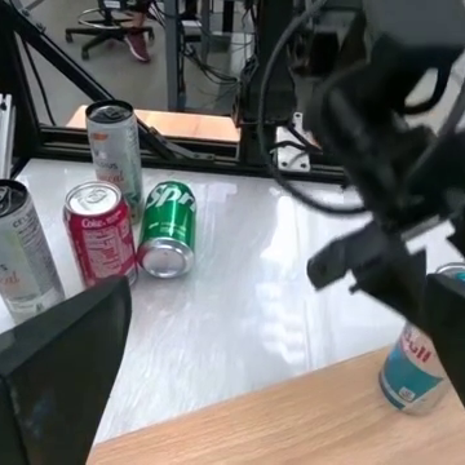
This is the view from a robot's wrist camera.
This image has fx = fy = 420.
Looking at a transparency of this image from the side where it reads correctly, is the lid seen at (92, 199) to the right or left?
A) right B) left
B)

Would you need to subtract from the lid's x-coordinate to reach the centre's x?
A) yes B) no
B)

